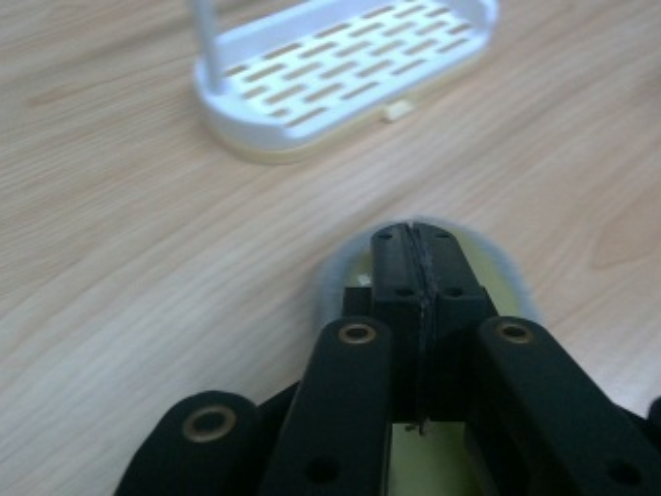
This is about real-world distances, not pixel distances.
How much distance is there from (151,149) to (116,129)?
0.02 m

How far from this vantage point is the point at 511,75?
24.7cm

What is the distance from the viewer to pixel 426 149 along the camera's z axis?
0.22 m

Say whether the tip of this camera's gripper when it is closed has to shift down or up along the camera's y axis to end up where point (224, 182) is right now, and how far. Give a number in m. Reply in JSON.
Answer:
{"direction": "up", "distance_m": 0.037}

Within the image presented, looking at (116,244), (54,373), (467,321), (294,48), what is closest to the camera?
(467,321)

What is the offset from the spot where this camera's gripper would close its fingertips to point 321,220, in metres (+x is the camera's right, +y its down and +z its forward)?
(-0.023, -0.020, 0.090)

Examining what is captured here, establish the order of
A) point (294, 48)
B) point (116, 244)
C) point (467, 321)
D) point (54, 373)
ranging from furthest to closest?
point (294, 48) → point (116, 244) → point (54, 373) → point (467, 321)

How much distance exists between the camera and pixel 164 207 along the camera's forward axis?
0.669ft

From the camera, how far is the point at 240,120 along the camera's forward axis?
193mm

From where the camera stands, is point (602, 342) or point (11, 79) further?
point (11, 79)

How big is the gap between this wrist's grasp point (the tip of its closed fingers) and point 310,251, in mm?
87

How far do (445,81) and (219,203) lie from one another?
13.6 cm

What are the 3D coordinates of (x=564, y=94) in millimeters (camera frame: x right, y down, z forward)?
(132, -87, 241)

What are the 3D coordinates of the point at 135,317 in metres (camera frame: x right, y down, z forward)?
(-0.075, 0.027, 0.181)

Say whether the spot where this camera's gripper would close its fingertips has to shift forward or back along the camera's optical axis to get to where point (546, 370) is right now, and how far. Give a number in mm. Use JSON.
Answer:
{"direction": "back", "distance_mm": 50}

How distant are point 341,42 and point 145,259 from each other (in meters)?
0.15

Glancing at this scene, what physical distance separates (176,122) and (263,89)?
0.150ft

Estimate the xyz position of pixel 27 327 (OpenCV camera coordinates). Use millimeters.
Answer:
(-114, 30, 179)

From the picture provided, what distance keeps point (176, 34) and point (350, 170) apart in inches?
5.18

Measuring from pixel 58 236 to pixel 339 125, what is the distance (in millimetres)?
130

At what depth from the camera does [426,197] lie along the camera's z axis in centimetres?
20.8

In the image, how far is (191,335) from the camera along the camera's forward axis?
0.581 ft

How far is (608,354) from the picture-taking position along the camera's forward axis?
0.568 feet

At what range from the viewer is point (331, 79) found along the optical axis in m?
0.23

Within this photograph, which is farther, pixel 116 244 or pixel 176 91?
pixel 176 91

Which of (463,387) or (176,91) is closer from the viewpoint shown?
(463,387)

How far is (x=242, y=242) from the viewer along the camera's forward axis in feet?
0.64
